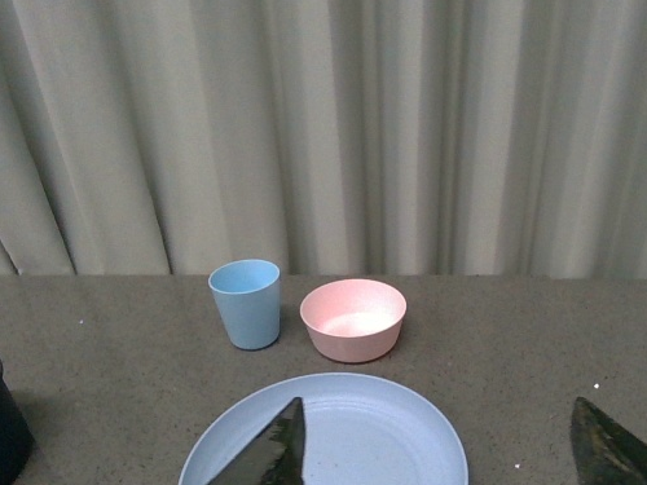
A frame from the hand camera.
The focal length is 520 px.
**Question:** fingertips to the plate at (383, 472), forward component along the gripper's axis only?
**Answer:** about 0.216 m

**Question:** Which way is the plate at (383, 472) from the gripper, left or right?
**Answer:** left

